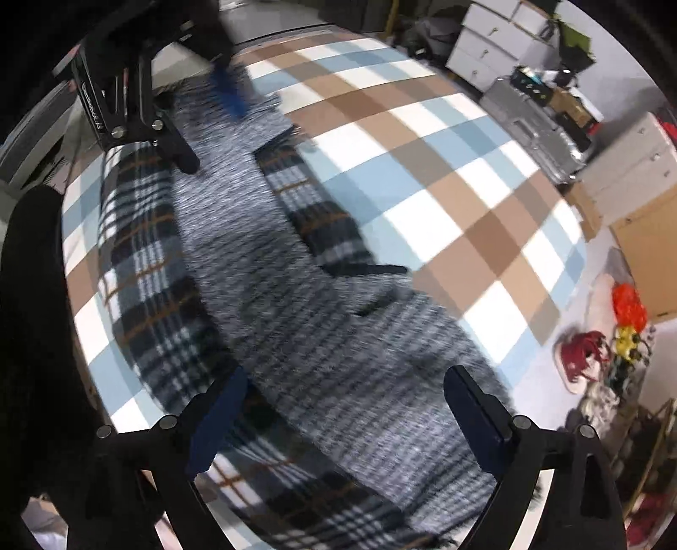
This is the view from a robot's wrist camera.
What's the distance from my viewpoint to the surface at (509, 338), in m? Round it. About 0.23 meters from the camera.
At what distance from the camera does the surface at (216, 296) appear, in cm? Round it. Its depth is about 16 centimeters.
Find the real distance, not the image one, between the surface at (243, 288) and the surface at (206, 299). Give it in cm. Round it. About 3 centimeters, straight-line.
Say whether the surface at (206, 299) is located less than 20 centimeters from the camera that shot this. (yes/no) yes
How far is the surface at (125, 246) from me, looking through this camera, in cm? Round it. Estimated at 14 centimeters.
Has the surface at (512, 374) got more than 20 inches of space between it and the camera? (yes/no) no
